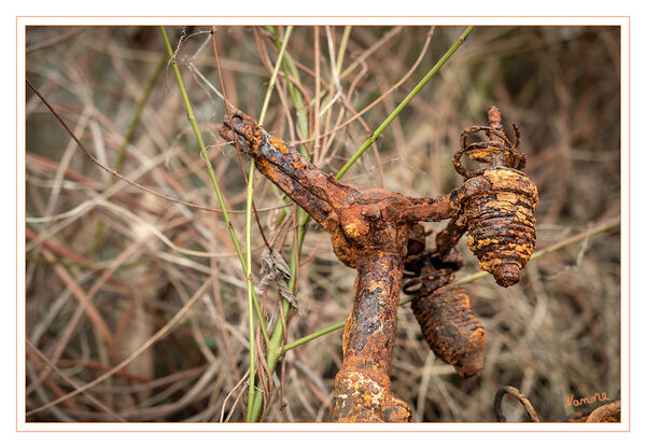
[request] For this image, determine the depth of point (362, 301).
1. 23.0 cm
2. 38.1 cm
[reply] 2. 38.1 cm
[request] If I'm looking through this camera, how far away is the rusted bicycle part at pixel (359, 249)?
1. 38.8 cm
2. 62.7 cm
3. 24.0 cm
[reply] 1. 38.8 cm
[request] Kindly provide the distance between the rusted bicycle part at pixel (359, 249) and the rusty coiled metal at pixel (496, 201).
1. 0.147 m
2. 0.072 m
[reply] 2. 0.072 m
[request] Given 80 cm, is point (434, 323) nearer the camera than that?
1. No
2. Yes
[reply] 2. Yes
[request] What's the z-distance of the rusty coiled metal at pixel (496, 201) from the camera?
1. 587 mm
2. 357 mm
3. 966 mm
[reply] 2. 357 mm
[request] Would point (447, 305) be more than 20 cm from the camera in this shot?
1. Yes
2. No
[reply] 1. Yes
